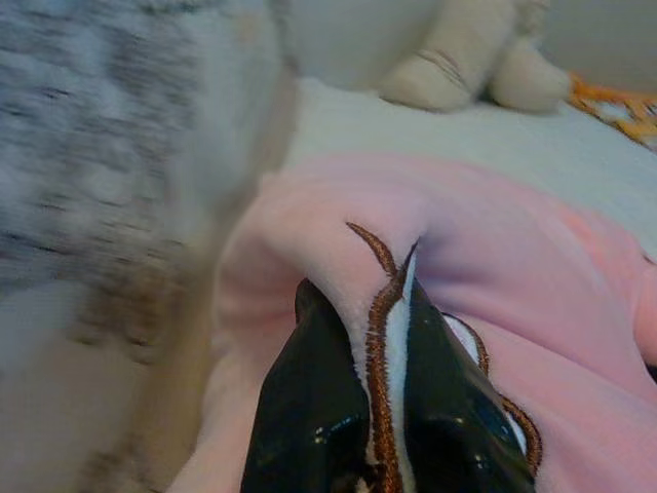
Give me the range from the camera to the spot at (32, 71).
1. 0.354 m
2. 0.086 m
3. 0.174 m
3.
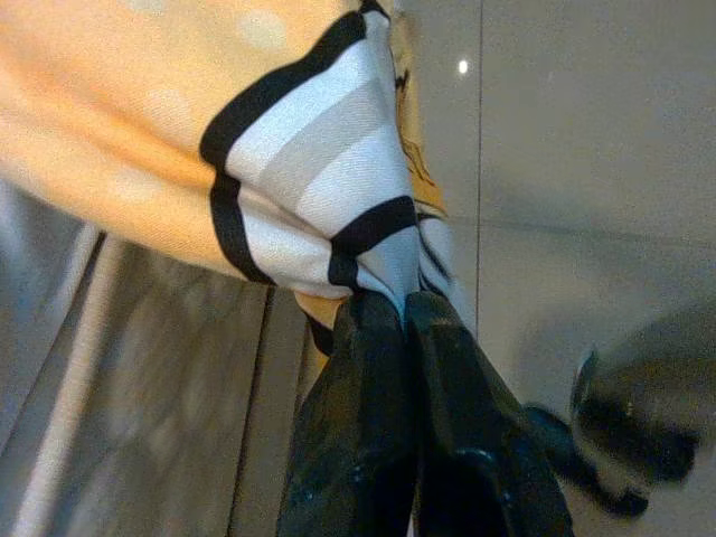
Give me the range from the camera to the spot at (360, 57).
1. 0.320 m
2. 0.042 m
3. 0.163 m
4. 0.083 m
4.
